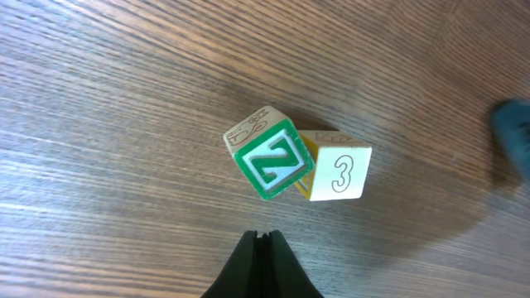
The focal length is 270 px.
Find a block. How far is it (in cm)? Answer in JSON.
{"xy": [267, 149], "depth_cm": 11.8}
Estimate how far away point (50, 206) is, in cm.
13.0
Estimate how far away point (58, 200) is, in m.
0.130
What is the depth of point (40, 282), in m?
0.143
